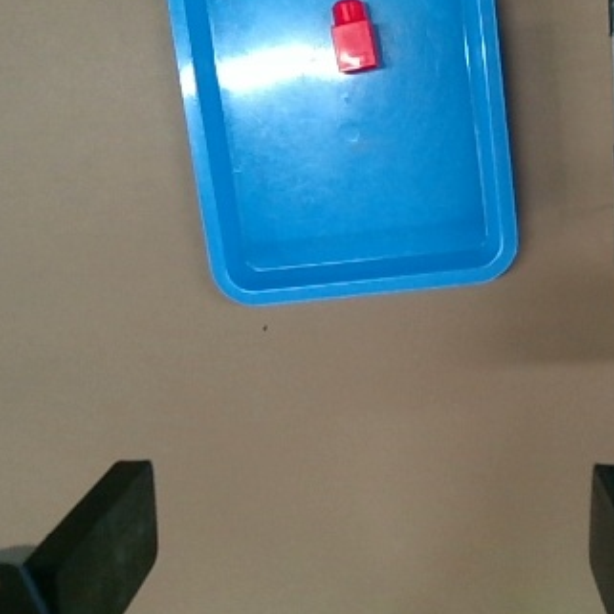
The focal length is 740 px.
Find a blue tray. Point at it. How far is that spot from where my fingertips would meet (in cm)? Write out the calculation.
Where the fingertips would meet: at (372, 508), depth ≈ 16.4 cm
Blue tray: at (347, 182), depth ≈ 64.5 cm
Ahead = object depth - fingertip depth = 64.5 - 16.4 = 48.1 cm
Right of the fingertips ≈ -5.2 cm
Down from the fingertips ≈ -10.2 cm
Distance = √(ahead² + right² + down²) = √(48.1² + (-5.2)² + (-10.2)²) = 49.4 cm
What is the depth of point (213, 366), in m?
0.677
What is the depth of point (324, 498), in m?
0.694
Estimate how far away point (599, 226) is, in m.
0.642
